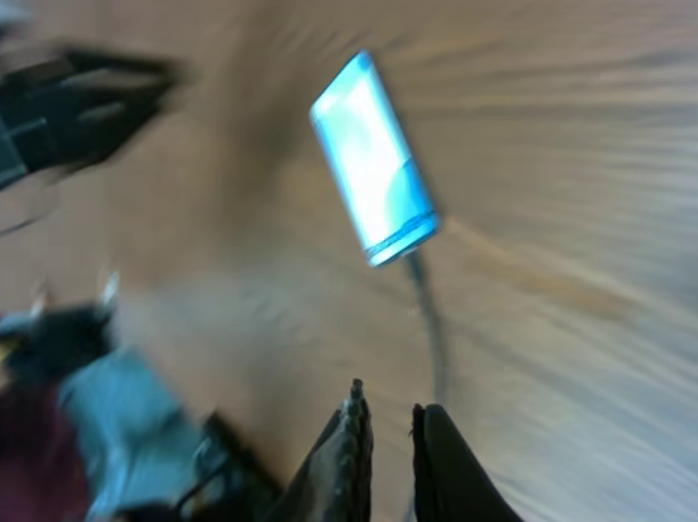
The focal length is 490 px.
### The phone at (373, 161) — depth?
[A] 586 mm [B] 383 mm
[B]

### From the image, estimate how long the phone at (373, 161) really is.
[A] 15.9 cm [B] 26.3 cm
[A]

